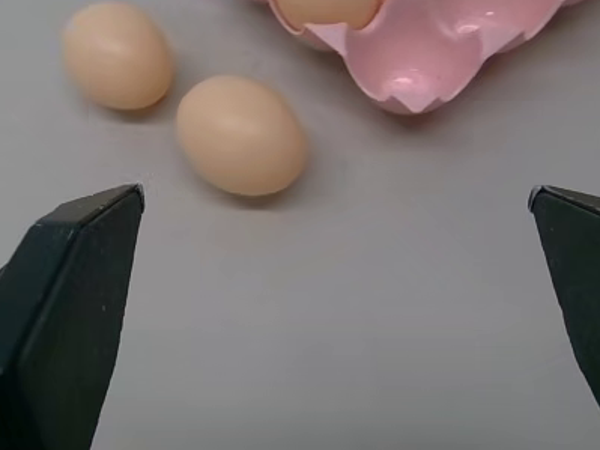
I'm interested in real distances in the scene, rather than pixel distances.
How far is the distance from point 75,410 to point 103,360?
10 mm

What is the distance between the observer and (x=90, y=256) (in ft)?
0.25

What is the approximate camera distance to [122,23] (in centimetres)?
20.8

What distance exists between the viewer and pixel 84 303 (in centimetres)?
7.4

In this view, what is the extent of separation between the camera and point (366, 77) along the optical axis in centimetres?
21.8

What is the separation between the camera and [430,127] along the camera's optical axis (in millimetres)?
235

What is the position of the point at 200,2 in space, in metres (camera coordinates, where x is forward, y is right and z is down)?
(0.268, -0.046, -0.104)

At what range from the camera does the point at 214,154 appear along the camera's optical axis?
187mm

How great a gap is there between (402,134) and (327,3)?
0.192 feet

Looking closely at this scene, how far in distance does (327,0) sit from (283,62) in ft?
0.14

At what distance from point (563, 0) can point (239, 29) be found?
13.3cm

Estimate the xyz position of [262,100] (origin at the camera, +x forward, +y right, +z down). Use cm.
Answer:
(18.9, -1.2, -4.0)

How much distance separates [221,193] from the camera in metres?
0.21

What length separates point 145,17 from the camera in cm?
21.6

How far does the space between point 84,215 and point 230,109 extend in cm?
11.4

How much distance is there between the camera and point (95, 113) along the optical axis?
0.767 feet

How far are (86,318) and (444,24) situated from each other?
0.627 ft

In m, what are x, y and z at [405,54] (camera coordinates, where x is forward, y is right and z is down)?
(0.229, 0.041, -0.067)
